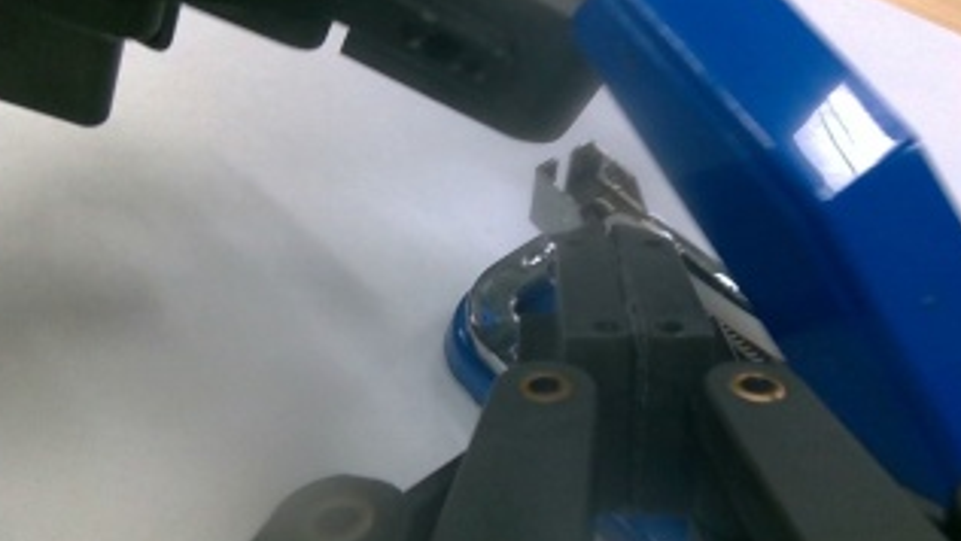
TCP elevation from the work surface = 3.7 cm
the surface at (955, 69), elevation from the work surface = 0.0 cm
